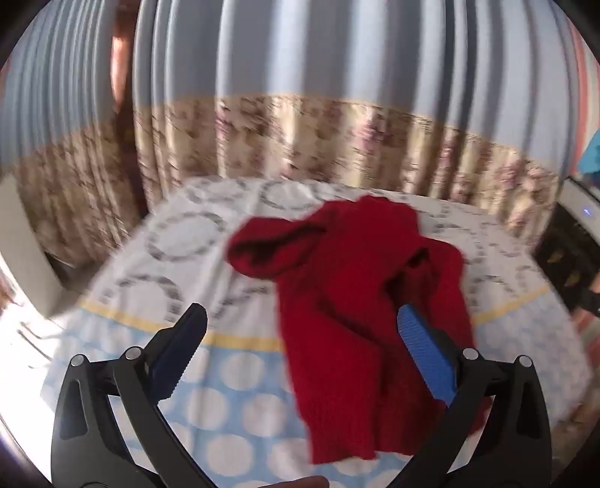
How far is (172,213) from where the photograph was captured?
494mm

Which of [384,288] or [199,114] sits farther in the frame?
[199,114]

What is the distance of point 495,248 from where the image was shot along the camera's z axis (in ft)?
1.387

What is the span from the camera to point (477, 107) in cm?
51.1

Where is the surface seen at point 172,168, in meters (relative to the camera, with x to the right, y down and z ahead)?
(-0.491, -0.278, 0.764)

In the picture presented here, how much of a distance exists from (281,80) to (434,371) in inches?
31.65

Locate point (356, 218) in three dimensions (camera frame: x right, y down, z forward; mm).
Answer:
(98, -39, 393)

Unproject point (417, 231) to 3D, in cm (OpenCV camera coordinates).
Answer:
(21.4, -1.7, 38.6)

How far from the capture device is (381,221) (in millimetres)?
379

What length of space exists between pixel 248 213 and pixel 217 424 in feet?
1.342

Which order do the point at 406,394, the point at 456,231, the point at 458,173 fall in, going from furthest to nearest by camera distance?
the point at 458,173
the point at 456,231
the point at 406,394

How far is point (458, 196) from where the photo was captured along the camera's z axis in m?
0.719

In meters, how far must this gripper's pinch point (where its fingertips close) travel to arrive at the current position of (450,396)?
0.095

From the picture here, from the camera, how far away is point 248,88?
63.2 centimetres

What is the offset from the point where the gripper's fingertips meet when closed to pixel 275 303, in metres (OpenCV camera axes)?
(-0.033, 0.050, 0.175)

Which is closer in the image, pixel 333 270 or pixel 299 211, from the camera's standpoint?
pixel 333 270

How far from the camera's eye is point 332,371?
187mm

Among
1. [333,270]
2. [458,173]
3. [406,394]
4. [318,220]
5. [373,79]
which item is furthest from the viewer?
[458,173]

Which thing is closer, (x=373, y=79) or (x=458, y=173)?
(x=373, y=79)

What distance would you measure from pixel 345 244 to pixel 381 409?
24.2cm

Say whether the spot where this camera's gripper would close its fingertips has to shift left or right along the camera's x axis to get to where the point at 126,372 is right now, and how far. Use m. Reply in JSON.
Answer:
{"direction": "left", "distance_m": 0.057}

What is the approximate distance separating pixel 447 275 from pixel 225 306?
320 millimetres

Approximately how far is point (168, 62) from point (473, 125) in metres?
1.060

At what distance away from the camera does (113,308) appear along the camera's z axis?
260 mm

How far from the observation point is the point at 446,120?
1.906ft

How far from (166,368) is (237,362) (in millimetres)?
188

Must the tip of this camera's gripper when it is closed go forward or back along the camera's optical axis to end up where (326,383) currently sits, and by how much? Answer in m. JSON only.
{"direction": "forward", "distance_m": 0.052}
